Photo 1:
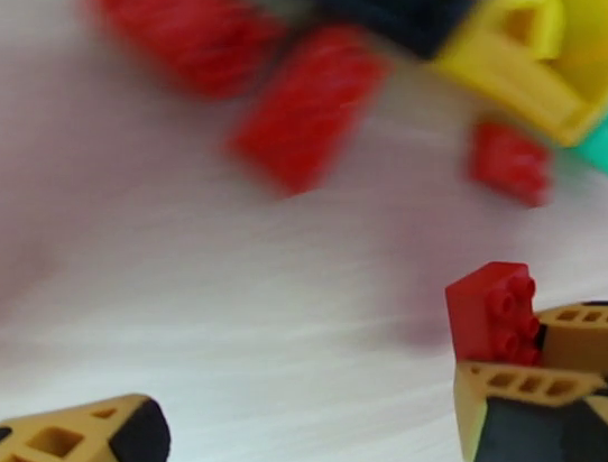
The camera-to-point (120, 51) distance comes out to 14.5 centimetres.
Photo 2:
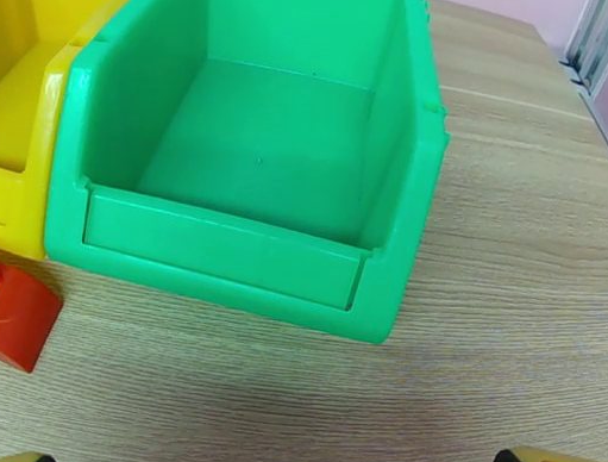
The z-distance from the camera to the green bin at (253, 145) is 24.2 centimetres.
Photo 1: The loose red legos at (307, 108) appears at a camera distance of 16.1 centimetres.
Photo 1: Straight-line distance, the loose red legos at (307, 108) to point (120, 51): 7.0 centimetres.
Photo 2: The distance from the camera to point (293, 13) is 25.3 centimetres.
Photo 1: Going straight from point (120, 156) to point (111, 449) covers 10.0 centimetres.
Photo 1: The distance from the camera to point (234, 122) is 16.8 centimetres.
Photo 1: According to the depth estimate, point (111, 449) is 7.3 centimetres from the camera.
